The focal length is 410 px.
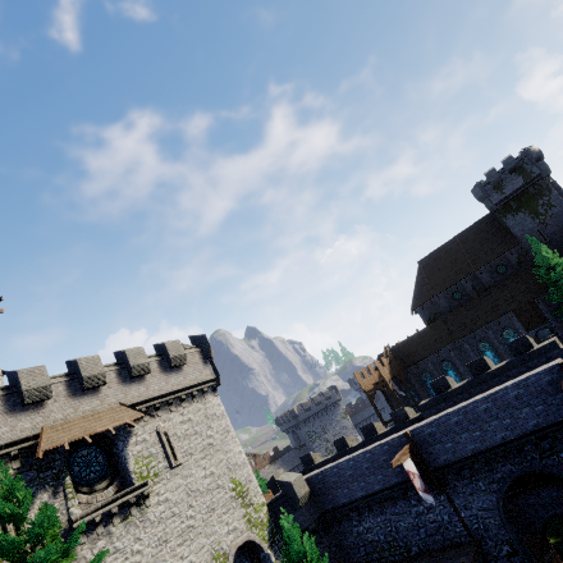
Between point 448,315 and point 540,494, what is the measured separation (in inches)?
1123

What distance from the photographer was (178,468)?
1004 inches

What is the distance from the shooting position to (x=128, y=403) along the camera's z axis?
82.8 feet

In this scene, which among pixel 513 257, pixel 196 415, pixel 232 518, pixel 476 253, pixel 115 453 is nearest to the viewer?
pixel 115 453

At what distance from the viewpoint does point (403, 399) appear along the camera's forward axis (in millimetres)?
51549

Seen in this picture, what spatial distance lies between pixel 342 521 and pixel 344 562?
2.79m

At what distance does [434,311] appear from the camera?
51751 mm

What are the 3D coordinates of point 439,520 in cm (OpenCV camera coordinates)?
(990, 1483, 2497)

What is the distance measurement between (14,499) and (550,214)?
51.2 m

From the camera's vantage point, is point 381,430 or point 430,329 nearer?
point 381,430

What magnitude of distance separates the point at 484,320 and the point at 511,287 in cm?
474

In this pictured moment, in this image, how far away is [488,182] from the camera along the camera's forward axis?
46790mm

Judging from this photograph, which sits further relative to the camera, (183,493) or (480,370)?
(480,370)

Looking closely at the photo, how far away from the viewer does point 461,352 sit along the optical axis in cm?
4712

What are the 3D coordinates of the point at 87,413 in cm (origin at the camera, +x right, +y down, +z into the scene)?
(-1061, 731, 2339)

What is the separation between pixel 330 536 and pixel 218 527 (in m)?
9.20

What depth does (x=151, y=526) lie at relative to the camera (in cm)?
2269

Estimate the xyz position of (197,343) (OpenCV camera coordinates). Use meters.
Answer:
(-6.25, 4.72, 31.63)

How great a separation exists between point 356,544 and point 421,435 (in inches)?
398

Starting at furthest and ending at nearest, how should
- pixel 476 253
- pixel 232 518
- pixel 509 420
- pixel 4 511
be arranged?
pixel 476 253 > pixel 232 518 > pixel 509 420 > pixel 4 511

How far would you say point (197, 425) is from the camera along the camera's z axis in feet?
92.3

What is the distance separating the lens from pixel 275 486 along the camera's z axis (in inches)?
1351
